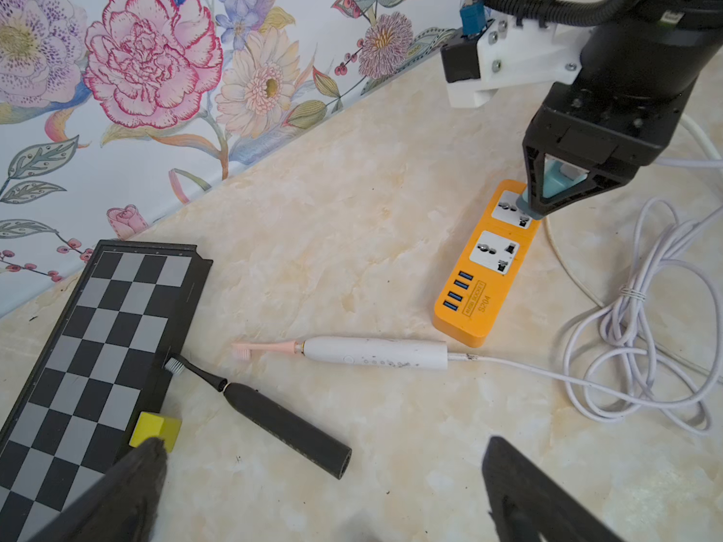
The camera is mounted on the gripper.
Operator: If a scanner moves across this frame right to left, which of the black toothbrush at (283,427) or the orange power strip gets scanned earlier?
Robot: The orange power strip
Operator: If the camera image were flipped horizontally, on which side of the orange power strip would the black toothbrush at (283,427) appear, right or left?
Robot: Right
Operator: If you read the image row by row starting at the bottom edge, which of the orange power strip or the black toothbrush at (283,427) comes up first?
Robot: The black toothbrush
Operator: Ranking the objects by how close they appear to the image's bottom edge, closest first, does the orange power strip rank above the black toothbrush at (283,427)?
Robot: No
